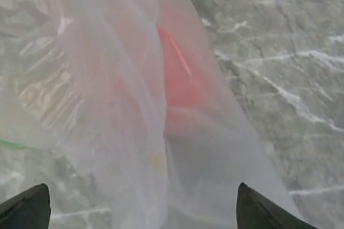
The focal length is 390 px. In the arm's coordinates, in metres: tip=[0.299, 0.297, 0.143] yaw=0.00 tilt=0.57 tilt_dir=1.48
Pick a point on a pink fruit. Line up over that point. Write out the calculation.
Pink fruit: at (178, 69)
Going straight down, the gripper lands at: (139, 118)
Gap right in the picture ≈ 0.027 m
Gap up in the picture ≈ 0.032 m
Picture right, in the arm's axes = (cos(yaw), sin(yaw)) = (cos(0.00), sin(0.00)) = (1.000, 0.000)
Picture up, in the arm's axes = (-sin(yaw), cos(yaw)) = (0.000, 1.000)
Move = gap right × picture right + gap up × picture up = 0.027 × (1.000, 0.000) + 0.032 × (0.000, 1.000) = (0.027, 0.032) m
Goal = tip + move = (0.299, 0.297) + (0.027, 0.032) = (0.326, 0.329) m
Length of the move = √(0.027² + 0.032²) = 0.042 m
Already lined up (within 0.02 m)? 0.042 ≥ 0.02, so no
